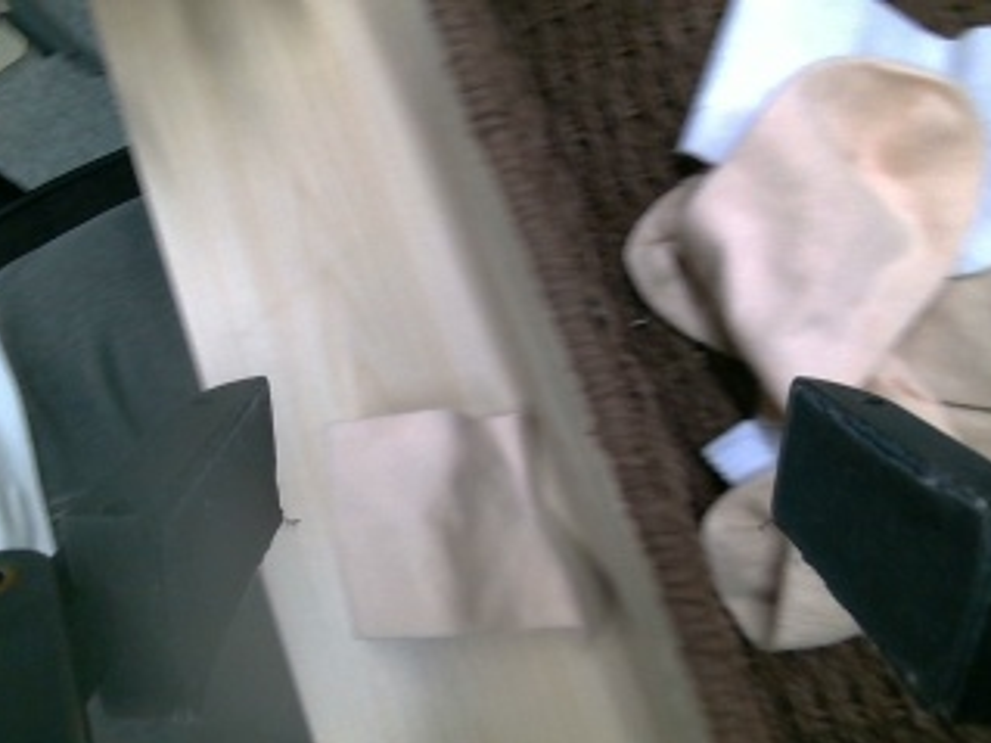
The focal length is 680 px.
Could you tell me the width of the beige cloth seen at (458, 561)?
around 3.4 inches

